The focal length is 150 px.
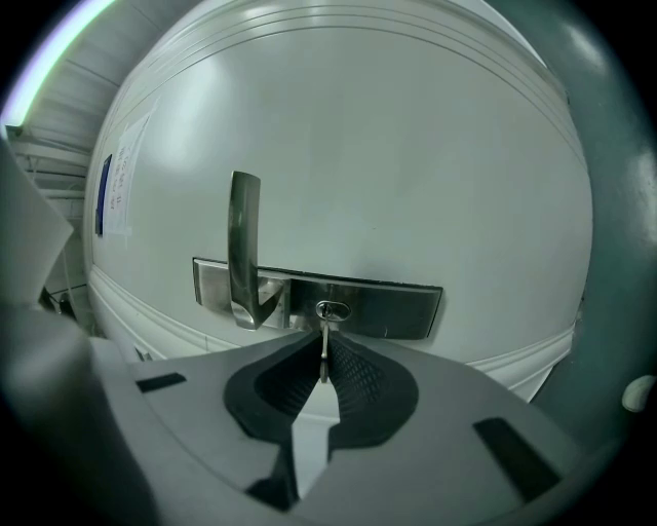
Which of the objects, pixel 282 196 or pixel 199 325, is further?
pixel 199 325

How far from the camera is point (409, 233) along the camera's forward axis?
16.1cm

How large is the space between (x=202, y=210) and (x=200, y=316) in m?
0.165

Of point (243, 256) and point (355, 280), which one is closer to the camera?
point (243, 256)

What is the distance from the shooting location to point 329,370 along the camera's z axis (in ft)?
0.325

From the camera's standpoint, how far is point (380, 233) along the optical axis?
0.536ft

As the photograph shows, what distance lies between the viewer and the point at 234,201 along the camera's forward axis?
10.4 cm

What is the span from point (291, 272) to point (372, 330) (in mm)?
117

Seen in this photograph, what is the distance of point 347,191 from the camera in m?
0.160

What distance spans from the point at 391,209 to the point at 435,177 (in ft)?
0.233

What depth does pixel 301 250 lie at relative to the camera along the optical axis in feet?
0.564

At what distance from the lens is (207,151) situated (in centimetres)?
16.2

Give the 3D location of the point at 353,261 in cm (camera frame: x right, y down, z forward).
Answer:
(2.7, 0.2, 17.0)

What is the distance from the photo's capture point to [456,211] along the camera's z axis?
15.2cm

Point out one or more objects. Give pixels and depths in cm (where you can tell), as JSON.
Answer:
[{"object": "plate", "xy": [395, 312], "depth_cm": 16.5}, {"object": "keyhole", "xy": [327, 309], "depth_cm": 16.8}, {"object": "handle", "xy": [243, 247], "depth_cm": 11.5}, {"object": "thin key", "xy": [324, 338]}]

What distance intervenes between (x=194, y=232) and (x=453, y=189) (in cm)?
34.7

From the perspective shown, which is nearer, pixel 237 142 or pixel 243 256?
pixel 243 256

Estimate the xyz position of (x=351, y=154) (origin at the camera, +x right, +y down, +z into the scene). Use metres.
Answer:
(0.025, -0.117, 0.153)
